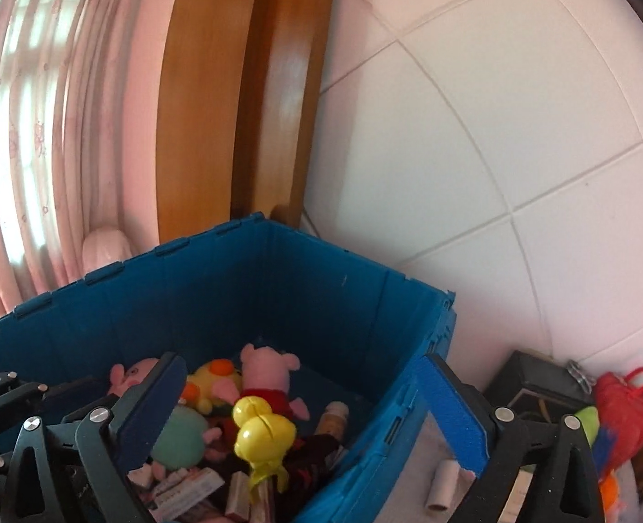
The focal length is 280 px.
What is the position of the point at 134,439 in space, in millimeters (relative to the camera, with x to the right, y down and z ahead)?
(-54, 52, 57)

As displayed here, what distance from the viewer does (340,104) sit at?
0.533 metres

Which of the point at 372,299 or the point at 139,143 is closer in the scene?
the point at 372,299

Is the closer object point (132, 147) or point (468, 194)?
point (468, 194)

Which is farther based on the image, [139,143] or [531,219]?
[139,143]

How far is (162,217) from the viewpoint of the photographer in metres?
0.687

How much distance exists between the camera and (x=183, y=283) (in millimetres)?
420

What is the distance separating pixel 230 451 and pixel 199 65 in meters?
0.728

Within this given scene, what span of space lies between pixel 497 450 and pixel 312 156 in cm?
62.7

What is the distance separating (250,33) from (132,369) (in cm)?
63.5

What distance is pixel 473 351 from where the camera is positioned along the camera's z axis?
0.580 meters

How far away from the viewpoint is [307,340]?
584 mm

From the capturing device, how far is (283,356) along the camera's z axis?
437 millimetres

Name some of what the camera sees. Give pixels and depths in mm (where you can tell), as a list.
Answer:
- paper tube (440, 485): 344 mm
- red bag (626, 412)
- deep blue crate (262, 289): 601 mm
- small bottle (333, 418): 457 mm
- yellow duck plush (212, 381): 400 mm
- yellow toy (262, 435): 200 mm

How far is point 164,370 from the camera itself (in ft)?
0.276

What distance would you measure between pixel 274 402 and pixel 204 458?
135 millimetres

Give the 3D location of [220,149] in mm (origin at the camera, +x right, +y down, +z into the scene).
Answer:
(-205, -232, 521)

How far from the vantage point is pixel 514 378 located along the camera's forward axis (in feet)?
1.477
